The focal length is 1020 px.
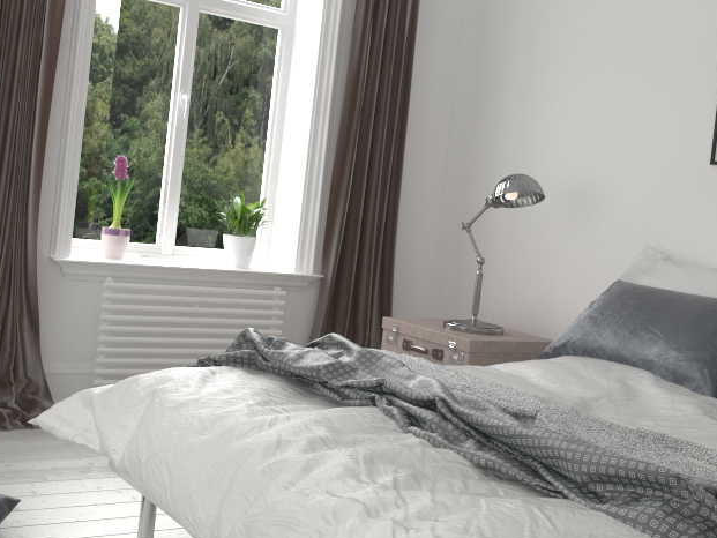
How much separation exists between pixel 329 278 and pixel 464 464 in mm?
2955

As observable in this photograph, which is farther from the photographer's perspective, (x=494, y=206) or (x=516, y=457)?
(x=494, y=206)

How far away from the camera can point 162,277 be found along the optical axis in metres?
4.73

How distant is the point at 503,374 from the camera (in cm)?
333

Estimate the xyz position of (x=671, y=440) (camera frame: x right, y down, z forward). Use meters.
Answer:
(0.74, 0.40, 2.37)

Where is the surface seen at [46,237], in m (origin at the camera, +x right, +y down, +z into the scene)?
(-1.33, -0.14, 4.47)

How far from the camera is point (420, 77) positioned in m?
5.40

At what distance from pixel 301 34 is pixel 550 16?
1271 millimetres

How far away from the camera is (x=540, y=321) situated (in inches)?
190

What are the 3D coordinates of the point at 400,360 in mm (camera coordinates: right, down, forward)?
(121, 265, 2963)

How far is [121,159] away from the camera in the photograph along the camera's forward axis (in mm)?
4760

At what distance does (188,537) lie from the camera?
3133 millimetres

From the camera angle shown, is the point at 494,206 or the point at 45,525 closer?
the point at 45,525

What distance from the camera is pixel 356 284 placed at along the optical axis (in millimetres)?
5233

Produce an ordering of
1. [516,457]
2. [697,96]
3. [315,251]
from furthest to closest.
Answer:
[315,251] → [697,96] → [516,457]

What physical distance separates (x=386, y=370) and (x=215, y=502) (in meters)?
0.81

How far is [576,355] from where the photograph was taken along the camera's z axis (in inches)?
144

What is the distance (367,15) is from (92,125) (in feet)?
4.69

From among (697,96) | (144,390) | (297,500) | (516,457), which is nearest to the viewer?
(297,500)

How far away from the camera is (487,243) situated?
17.0ft

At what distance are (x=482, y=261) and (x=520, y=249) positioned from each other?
57cm

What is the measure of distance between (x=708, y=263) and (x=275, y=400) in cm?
210

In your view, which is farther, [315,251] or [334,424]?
[315,251]
